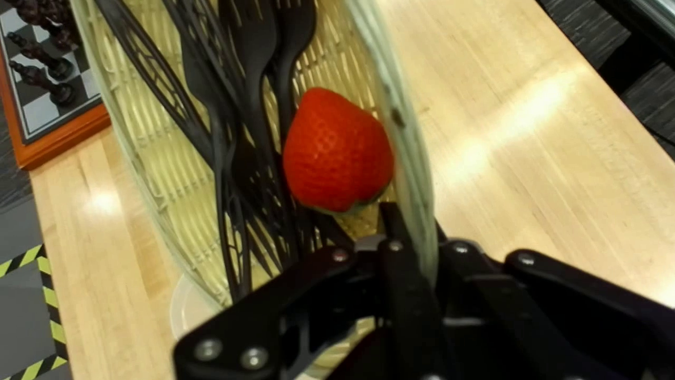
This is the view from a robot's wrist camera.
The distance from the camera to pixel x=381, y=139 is 160 millimeters.
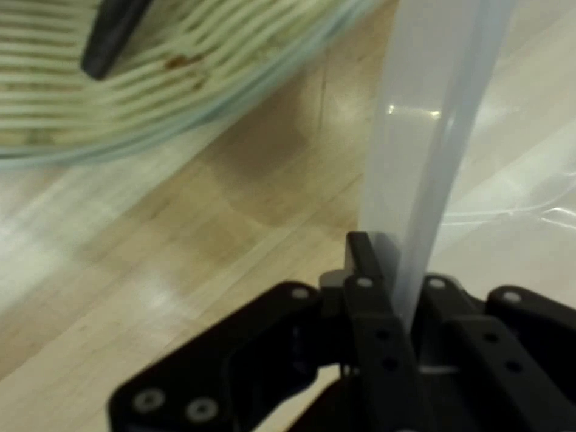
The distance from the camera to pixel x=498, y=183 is 226 millimeters.
